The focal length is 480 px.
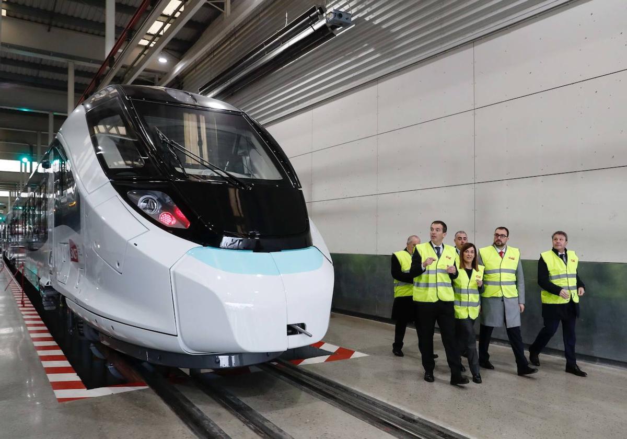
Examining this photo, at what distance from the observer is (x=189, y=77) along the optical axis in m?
14.8

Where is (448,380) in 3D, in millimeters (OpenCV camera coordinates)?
(1351, 1613, 4789)

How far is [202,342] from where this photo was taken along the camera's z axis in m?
3.36

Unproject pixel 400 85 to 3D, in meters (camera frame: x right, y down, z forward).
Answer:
(1.44, -2.21, 7.93)

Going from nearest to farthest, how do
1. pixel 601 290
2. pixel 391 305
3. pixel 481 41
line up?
pixel 601 290
pixel 481 41
pixel 391 305

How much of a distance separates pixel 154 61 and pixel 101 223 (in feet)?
36.4

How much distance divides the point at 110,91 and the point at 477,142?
4753mm

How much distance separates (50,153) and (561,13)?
645 cm

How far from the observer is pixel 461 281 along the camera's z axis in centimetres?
490

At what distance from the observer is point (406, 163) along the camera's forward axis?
7777mm

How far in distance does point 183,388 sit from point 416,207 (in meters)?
4.65

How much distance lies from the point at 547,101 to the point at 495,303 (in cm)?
264

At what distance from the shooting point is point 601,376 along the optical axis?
4984mm

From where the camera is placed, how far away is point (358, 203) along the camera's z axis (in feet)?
28.9

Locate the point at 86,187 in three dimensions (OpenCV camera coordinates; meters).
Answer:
(-1.93, -0.27, 4.09)

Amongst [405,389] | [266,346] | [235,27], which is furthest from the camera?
[235,27]

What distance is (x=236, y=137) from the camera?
4.73m

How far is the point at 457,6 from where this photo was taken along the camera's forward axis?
681cm

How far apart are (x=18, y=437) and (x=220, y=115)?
10.3 ft

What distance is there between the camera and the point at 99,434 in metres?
3.26

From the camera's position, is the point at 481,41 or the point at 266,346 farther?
the point at 481,41

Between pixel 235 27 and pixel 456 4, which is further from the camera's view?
pixel 235 27

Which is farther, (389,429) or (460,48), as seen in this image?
(460,48)
